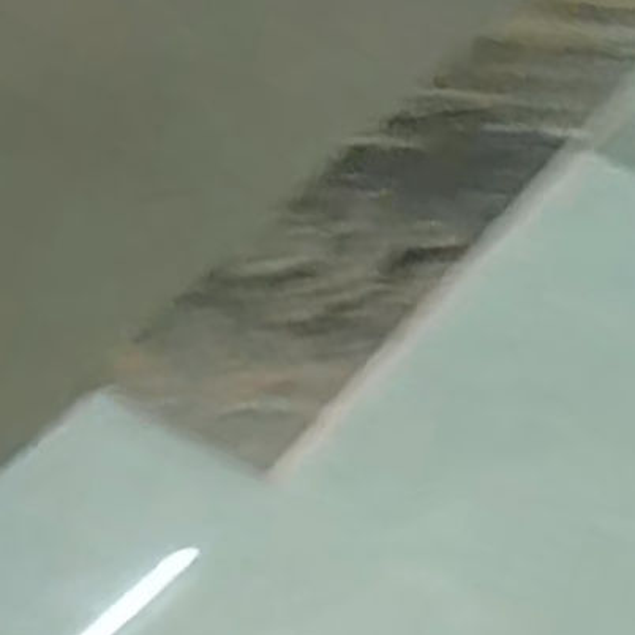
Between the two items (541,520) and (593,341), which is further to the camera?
(593,341)

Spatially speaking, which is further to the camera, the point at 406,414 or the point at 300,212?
the point at 300,212

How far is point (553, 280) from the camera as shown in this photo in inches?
29.28

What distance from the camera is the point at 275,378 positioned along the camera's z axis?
67.3cm

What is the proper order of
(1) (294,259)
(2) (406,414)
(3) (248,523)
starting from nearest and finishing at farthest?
1. (3) (248,523)
2. (2) (406,414)
3. (1) (294,259)

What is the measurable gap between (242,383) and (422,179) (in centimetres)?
21.8

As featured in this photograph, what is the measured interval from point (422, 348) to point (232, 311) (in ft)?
0.381

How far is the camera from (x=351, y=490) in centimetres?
62.5

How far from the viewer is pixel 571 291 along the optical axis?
2.421ft

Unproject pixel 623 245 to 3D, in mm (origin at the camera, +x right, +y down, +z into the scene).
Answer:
(206, -49, 775)

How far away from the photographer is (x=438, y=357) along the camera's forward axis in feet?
2.275

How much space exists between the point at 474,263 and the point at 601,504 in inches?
7.50

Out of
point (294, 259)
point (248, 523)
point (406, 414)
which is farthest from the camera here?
point (294, 259)

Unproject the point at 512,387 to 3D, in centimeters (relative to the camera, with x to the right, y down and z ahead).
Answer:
(11.6, 4.2, 68.2)

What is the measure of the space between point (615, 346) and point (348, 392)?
17.4 centimetres

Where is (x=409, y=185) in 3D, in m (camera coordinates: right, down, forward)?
(0.063, -0.089, 0.788)

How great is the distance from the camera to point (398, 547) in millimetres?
607

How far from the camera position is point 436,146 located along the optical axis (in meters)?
0.821

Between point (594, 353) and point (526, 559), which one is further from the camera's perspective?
point (594, 353)

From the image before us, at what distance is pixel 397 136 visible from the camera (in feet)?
2.689

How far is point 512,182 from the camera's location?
31.79 inches

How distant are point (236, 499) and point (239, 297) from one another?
149 mm

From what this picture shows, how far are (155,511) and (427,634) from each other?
0.153m
